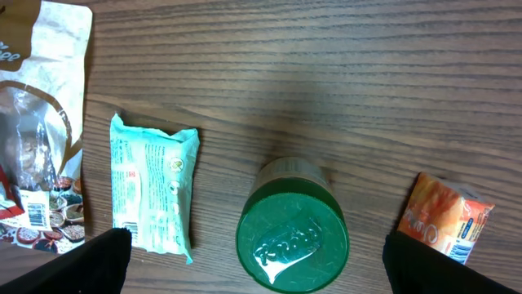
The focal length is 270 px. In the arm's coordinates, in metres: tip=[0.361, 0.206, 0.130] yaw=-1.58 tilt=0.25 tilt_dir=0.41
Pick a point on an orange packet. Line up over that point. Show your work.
Orange packet: at (446, 213)
Where the gripper would land: (270, 183)
Error right in the picture ~ 0.115 m
Error up in the picture ~ -0.024 m
Picture right, in the arm's axes = (cos(yaw), sin(yaw)) = (cos(-1.58), sin(-1.58)) = (-0.009, -1.000)
Picture up, in the arm's axes = (-sin(yaw), cos(yaw)) = (1.000, -0.009)
Move = error right * picture right + error up * picture up = 0.115 * (-0.009, -1.000) + (-0.024) * (1.000, -0.009) = (-0.025, -0.115) m
Target = tip + move = (0.361, 0.206) + (-0.025, -0.115) = (0.336, 0.091) m
Length of the move = sqrt((-0.025)**2 + (-0.115)**2) = 0.118 m
Lined up already (within 0.02 m)? 0.118 >= 0.02, so no
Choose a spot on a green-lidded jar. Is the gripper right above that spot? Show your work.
Green-lidded jar: at (292, 240)
Where the gripper would land: (270, 183)
Error right in the picture ~ 0.014 m
Error up in the picture ~ -0.029 m
Picture right, in the arm's axes = (cos(yaw), sin(yaw)) = (cos(-1.58), sin(-1.58)) = (-0.009, -1.000)
Picture up, in the arm's axes = (-sin(yaw), cos(yaw)) = (1.000, -0.009)
Move = error right * picture right + error up * picture up = 0.014 * (-0.009, -1.000) + (-0.029) * (1.000, -0.009) = (-0.029, -0.014) m
Target = tip + move = (0.361, 0.206) + (-0.029, -0.014) = (0.332, 0.192) m
Length of the move = sqrt((-0.029)**2 + (-0.014)**2) = 0.032 m
Lined up (within 0.02 m)? 0.032 >= 0.02, so no
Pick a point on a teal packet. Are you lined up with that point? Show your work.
Teal packet: at (152, 156)
Where the gripper would land: (270, 183)
Error right in the picture ~ -0.098 m
Error up in the picture ~ 0.001 m
Picture right, in the arm's axes = (cos(yaw), sin(yaw)) = (cos(-1.58), sin(-1.58)) = (-0.009, -1.000)
Picture up, in the arm's axes = (-sin(yaw), cos(yaw)) = (1.000, -0.009)
Move = error right * picture right + error up * picture up = -0.098 * (-0.009, -1.000) + 0.001 * (1.000, -0.009) = (0.002, 0.098) m
Target = tip + move = (0.361, 0.206) + (0.002, 0.098) = (0.363, 0.304) m
Length of the move = sqrt(0.002**2 + 0.098**2) = 0.098 m
Lined up (within 0.02 m)? 0.098 >= 0.02, so no
